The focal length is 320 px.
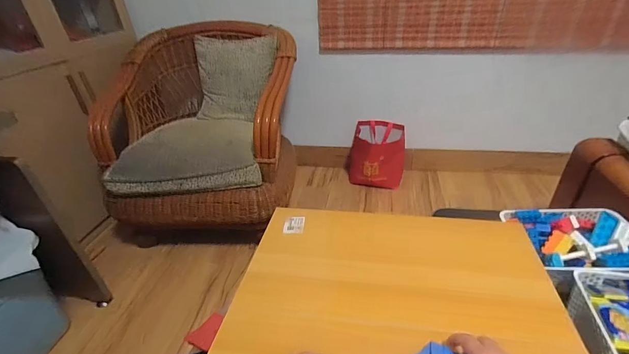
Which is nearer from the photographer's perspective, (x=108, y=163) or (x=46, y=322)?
(x=46, y=322)

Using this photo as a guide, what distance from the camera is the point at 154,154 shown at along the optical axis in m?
1.237

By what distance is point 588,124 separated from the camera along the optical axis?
5.195 ft

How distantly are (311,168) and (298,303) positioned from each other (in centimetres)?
128.0

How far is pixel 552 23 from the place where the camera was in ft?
4.601

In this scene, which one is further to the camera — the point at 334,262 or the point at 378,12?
the point at 378,12

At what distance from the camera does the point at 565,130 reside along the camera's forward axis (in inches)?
64.14

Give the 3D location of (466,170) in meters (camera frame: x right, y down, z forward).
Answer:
(0.901, -0.040, 1.841)

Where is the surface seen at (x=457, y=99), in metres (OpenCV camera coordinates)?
(0.783, -0.419, 1.697)

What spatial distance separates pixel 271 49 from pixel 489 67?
1.099 metres

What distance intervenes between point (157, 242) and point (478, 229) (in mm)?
1292

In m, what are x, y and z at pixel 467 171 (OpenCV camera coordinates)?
(0.907, -0.034, 1.839)

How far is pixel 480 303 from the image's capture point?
71.1cm

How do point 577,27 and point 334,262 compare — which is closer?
point 334,262

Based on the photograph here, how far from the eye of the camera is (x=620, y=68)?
1.439 meters

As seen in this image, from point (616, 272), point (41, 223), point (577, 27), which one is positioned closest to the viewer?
point (616, 272)

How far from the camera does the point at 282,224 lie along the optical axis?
76.7cm

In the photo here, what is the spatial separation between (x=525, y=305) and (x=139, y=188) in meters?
1.262

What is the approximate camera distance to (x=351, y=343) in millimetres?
729

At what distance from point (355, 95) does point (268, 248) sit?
123.5 cm

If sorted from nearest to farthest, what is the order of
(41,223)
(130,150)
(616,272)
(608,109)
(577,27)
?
(616,272) < (41,223) < (130,150) < (577,27) < (608,109)

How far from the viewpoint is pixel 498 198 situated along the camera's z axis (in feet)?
5.382

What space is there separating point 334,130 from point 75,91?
48.81 inches
